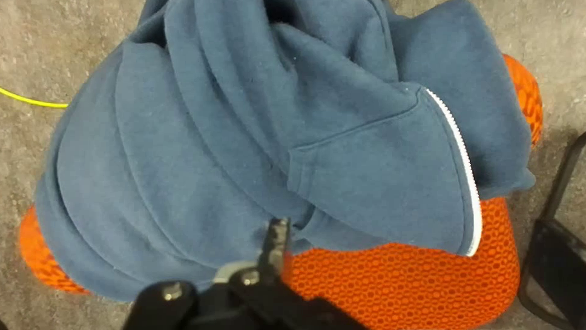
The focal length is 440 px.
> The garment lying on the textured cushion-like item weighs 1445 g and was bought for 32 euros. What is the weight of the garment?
1445 g
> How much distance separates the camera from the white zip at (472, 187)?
26.6 cm
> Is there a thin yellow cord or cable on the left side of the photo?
Yes, a thin yellow cord comes in from the left edge.
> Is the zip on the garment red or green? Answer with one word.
White
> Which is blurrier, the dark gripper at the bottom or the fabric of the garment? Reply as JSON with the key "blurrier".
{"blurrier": "gripper"}
